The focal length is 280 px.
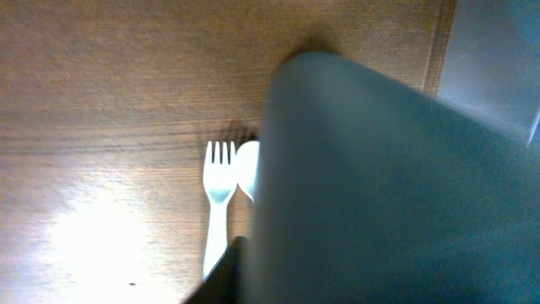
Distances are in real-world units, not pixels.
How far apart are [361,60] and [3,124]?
260mm

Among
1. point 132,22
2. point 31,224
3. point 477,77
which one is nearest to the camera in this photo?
point 132,22

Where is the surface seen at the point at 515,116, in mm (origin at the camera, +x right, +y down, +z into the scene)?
(185, -27, 205)

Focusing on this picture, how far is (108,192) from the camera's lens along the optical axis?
0.23m

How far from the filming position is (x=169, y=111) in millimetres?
197

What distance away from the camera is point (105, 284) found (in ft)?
0.89

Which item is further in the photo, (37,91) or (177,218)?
(177,218)

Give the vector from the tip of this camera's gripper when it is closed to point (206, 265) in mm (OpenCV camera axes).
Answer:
(-61, 75, 167)

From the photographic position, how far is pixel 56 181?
0.22 meters

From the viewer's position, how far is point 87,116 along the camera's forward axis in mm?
197

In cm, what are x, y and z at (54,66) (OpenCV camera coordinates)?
(-14.5, -5.8, 18.2)

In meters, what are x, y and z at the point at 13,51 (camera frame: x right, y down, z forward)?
(-0.168, -0.066, 0.177)

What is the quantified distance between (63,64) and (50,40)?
0.050ft

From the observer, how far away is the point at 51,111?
0.639 ft

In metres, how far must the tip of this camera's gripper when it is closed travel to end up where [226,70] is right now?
0.13

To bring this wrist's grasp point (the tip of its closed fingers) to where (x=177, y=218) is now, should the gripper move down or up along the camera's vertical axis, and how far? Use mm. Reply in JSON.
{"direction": "down", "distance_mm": 23}

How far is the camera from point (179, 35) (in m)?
0.18

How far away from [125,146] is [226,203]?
0.295 ft

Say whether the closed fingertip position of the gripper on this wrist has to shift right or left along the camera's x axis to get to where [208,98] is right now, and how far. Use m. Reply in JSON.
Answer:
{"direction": "left", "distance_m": 0.043}

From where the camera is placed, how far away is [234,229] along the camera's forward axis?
0.24 m

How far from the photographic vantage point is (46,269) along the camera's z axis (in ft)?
0.85

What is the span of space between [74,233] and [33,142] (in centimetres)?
8.9

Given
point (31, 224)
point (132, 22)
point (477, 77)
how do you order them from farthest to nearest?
point (31, 224) > point (477, 77) > point (132, 22)

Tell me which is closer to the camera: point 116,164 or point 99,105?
point 99,105

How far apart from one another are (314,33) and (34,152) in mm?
226

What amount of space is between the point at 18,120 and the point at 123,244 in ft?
0.42

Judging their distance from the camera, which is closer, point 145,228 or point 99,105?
point 99,105
